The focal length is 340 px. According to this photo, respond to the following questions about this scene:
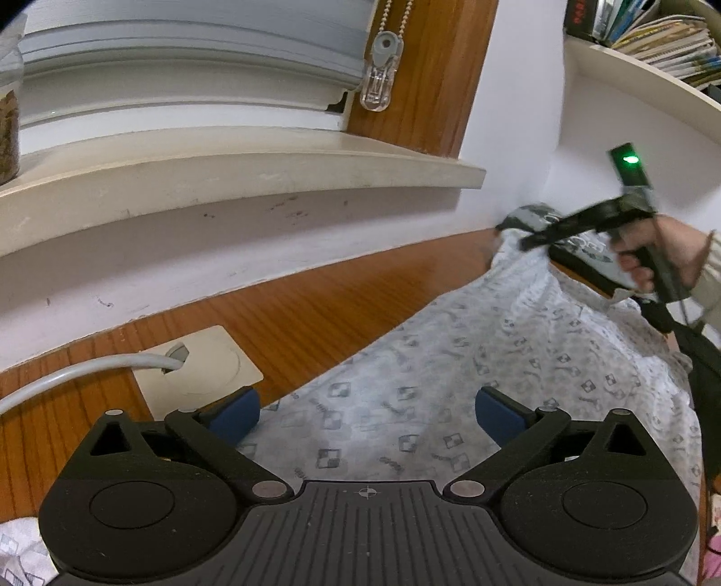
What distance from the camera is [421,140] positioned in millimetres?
314

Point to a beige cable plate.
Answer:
[203, 361]

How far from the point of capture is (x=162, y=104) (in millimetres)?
196

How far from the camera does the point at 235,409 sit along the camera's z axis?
0.114 m

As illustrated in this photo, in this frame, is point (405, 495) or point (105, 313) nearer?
point (405, 495)

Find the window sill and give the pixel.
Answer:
(235, 171)

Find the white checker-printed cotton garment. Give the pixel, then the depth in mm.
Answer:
(451, 388), 195 mm

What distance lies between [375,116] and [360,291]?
0.647 feet

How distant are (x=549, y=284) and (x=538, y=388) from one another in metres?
0.192

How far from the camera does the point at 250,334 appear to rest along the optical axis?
21.0cm

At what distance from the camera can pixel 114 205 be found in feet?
0.375

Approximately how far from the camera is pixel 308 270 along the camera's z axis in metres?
0.296

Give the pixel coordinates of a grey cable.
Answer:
[68,374]

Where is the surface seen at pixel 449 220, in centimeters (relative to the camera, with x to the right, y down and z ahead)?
(11.1, -12.1, 45.9)

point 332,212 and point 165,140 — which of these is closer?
point 165,140

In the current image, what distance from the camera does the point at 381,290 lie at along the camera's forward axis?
0.968ft

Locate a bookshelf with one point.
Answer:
(631, 86)

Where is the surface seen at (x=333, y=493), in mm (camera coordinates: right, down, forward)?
(-8, 38, 62)

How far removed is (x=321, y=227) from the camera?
0.931 feet

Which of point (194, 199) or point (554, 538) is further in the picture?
point (194, 199)

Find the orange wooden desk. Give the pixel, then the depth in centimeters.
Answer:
(316, 316), 24.3 centimeters

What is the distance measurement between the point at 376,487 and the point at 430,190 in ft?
1.209

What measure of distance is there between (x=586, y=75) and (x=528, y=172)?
0.390m
